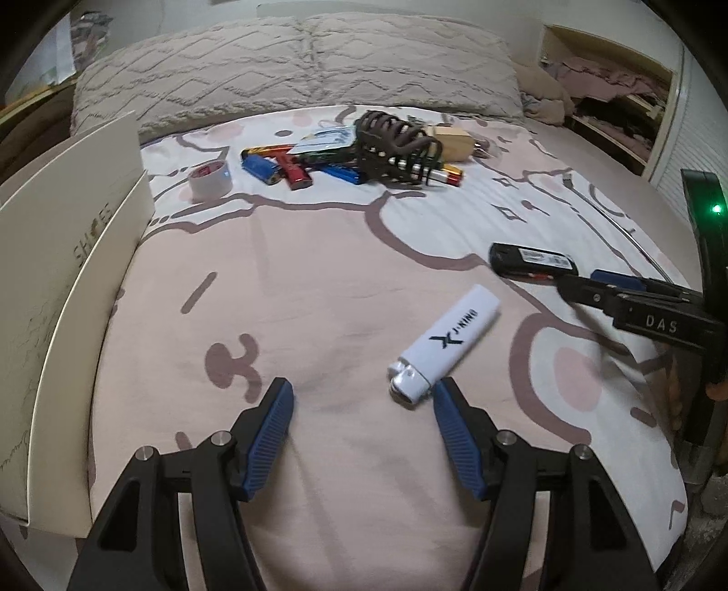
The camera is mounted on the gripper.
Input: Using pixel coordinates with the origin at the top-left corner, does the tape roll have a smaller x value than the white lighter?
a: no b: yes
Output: b
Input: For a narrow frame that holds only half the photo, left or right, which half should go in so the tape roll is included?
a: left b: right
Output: a
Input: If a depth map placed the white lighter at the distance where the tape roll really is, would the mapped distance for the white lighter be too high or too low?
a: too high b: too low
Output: a
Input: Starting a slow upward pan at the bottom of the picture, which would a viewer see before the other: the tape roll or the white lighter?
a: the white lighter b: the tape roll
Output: a
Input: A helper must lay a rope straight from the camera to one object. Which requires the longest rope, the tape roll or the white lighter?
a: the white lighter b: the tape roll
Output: b
